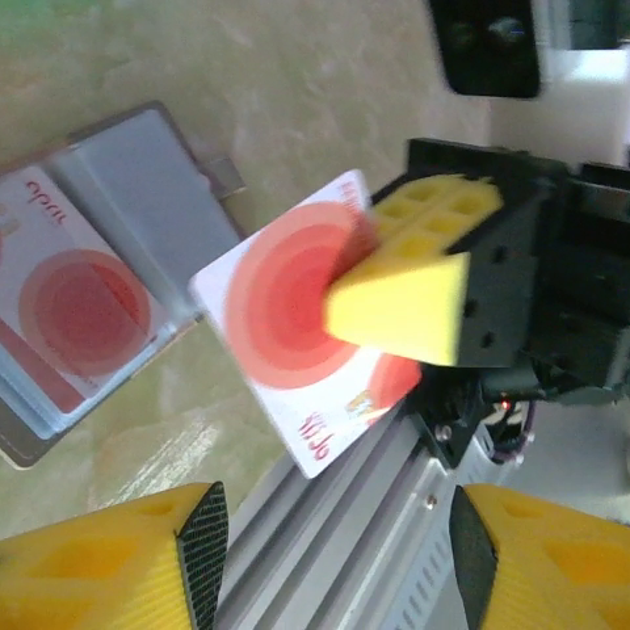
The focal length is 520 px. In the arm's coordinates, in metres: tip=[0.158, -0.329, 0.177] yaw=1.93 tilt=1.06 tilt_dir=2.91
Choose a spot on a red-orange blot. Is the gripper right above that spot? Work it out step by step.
Red-orange blot: at (289, 314)
Going straight down, the gripper lands at: (55, 469)
Error right in the image ≈ 0.015 m
Error up in the image ≈ 0.042 m
Image right, in the arm's axes = (cos(yaw), sin(yaw)) = (cos(1.93), sin(1.93)) = (-0.352, 0.936)
Image up, in the arm's axes = (-sin(yaw), cos(yaw)) = (-0.936, -0.352)
Move = error right × image right + error up × image up = 0.015 × (-0.352, 0.936) + 0.042 × (-0.936, -0.352) = (-0.045, -0.001) m
Goal = tip + move = (0.158, -0.329) + (-0.045, -0.001) = (0.113, -0.330) m
Length of the move = √((-0.045)² + (-0.001)²) = 0.045 m
Lined up (within 0.02 m)? 0.045 ≥ 0.02, so no
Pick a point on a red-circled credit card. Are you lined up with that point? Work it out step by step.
Red-circled credit card: at (37, 281)
Going straight down, the gripper lands at: (55, 469)
Error right in the image ≈ -0.023 m
Error up in the image ≈ 0.070 m
Image right, in the arm's axes = (cos(yaw), sin(yaw)) = (cos(1.93), sin(1.93)) = (-0.352, 0.936)
Image up, in the arm's axes = (-sin(yaw), cos(yaw)) = (-0.936, -0.352)
Move = error right × image right + error up × image up = -0.023 × (-0.352, 0.936) + 0.070 × (-0.936, -0.352) = (-0.057, -0.046) m
Goal = tip + move = (0.158, -0.329) + (-0.057, -0.046) = (0.101, -0.375) m
Length of the move = √((-0.057)² + (-0.046)²) = 0.073 m
Lined up (within 0.02 m)? 0.073 ≥ 0.02, so no
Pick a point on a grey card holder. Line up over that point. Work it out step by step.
Grey card holder: at (163, 198)
Going straight down, the gripper lands at: (55, 469)
Error right in the image ≈ 0.025 m
Error up in the image ≈ 0.129 m
Image right, in the arm's axes = (cos(yaw), sin(yaw)) = (cos(1.93), sin(1.93)) = (-0.352, 0.936)
Image up, in the arm's axes = (-sin(yaw), cos(yaw)) = (-0.936, -0.352)
Move = error right × image right + error up × image up = 0.025 × (-0.352, 0.936) + 0.129 × (-0.936, -0.352) = (-0.130, -0.022) m
Goal = tip + move = (0.158, -0.329) + (-0.130, -0.022) = (0.028, -0.351) m
Length of the move = √((-0.130)² + (-0.022)²) = 0.132 m
Already lined up (within 0.02 m)? 0.132 ≥ 0.02, so no
